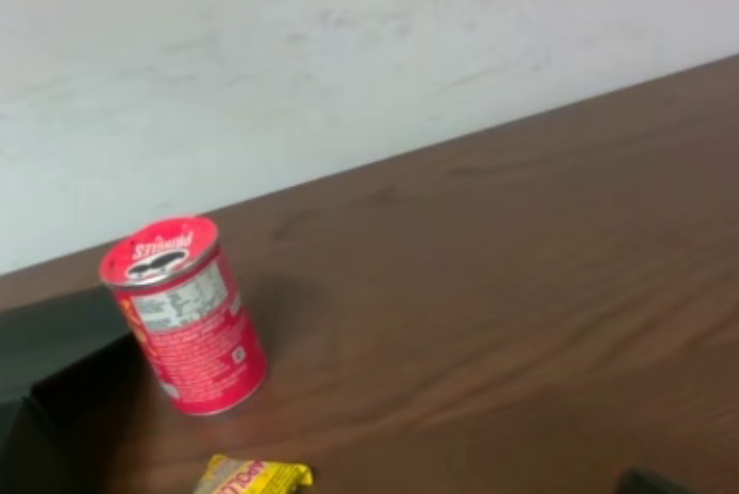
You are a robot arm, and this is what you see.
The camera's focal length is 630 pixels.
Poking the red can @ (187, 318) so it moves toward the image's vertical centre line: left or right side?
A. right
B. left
B

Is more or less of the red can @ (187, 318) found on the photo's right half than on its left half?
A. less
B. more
A

